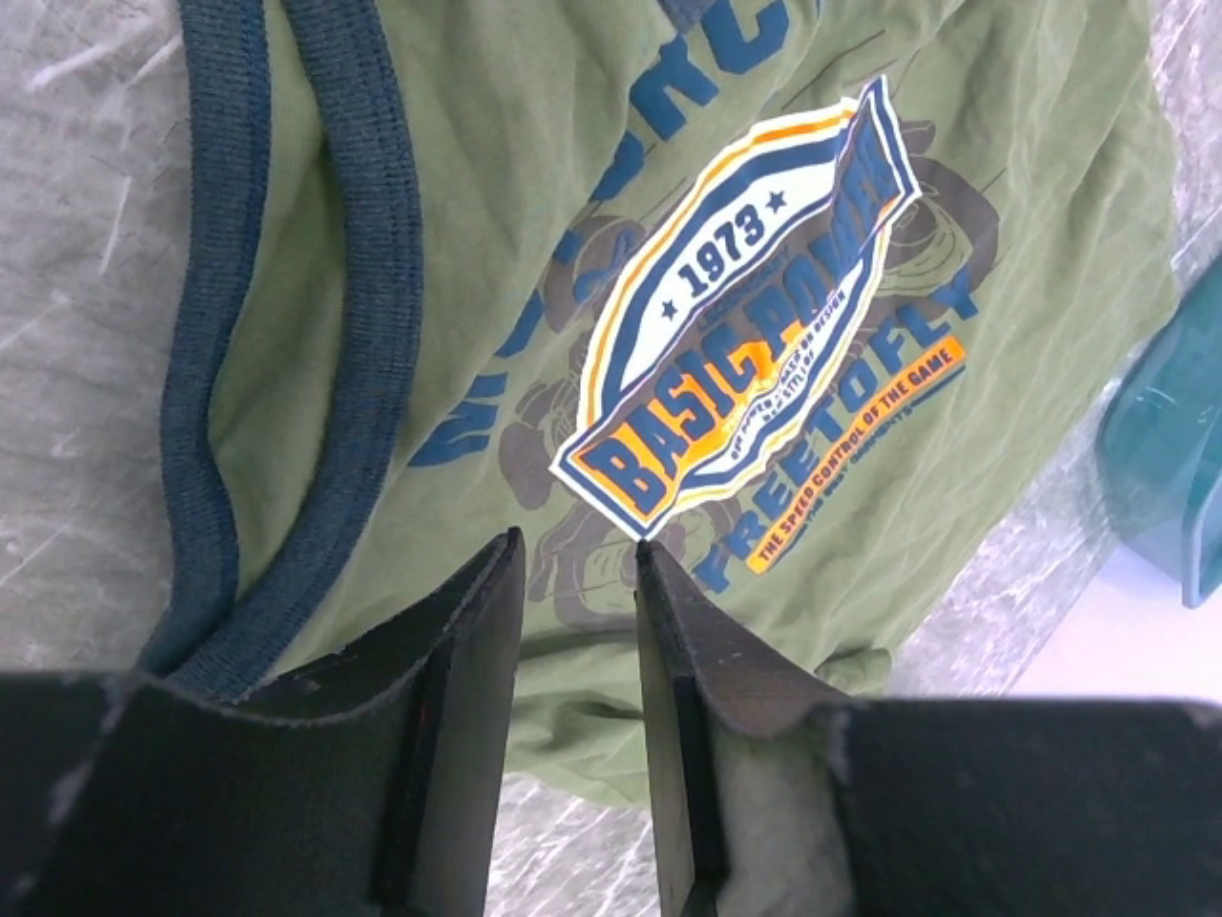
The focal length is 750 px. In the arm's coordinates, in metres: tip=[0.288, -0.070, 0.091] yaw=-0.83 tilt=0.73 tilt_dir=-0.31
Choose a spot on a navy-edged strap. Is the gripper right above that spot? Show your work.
Navy-edged strap: pixel (340, 42)
Going straight down, the gripper lands at: (433, 426)
Error right in the picture ≈ -0.010 m
Error up in the picture ≈ 0.088 m
Picture right, in the arm's axes = (cos(yaw), sin(yaw)) = (cos(-0.83), sin(-0.83)) = (0.675, -0.738)
Picture up, in the arm's axes = (-sin(yaw), cos(yaw)) = (0.738, 0.675)
Move = error right × picture right + error up × picture up = -0.010 × (0.675, -0.738) + 0.088 × (0.738, 0.675) = (0.058, 0.067) m
New position = tip + move = (0.288, -0.070) + (0.058, 0.067) = (0.346, -0.003) m
Length of the move = √(0.058² + 0.067²) = 0.089 m
Lined up (within 0.02 m)? 0.089 ≥ 0.02, so no
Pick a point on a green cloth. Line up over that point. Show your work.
Green cloth: pixel (1028, 268)
Going straight down, the gripper lands at: (433, 426)
Error right in the picture ≈ 0.329 m
Error up in the picture ≈ -0.015 m (measured parallel to the ground, though from here the point appears above the landing spot)
Picture right, in the arm's axes = (cos(yaw), sin(yaw)) = (cos(-0.83), sin(-0.83)) = (0.675, -0.738)
Picture up, in the arm's axes = (-sin(yaw), cos(yaw)) = (0.738, 0.675)
Move = error right × picture right + error up × picture up = 0.329 × (0.675, -0.738) + (-0.015) × (0.738, 0.675) = (0.211, -0.253) m
New position = tip + move = (0.288, -0.070) + (0.211, -0.253) = (0.499, -0.323) m
Length of the move = √(0.211² + (-0.253)²) = 0.329 m
Lined up before moving (within 0.02 m)? 0.329 ≥ 0.02, so no
